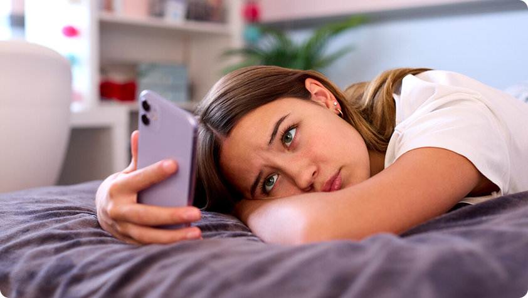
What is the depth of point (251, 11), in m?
2.918
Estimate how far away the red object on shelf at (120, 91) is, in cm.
261.3
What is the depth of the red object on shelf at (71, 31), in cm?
228.1
